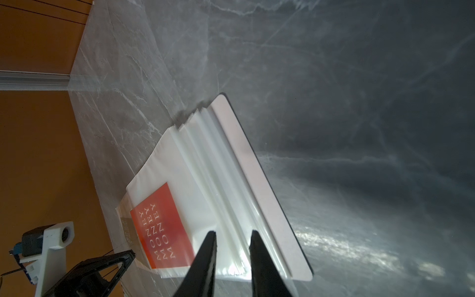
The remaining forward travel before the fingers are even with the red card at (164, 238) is 0.093 metres.
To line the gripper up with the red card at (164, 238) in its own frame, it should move 0.099 metres to the left and 0.129 metres down.
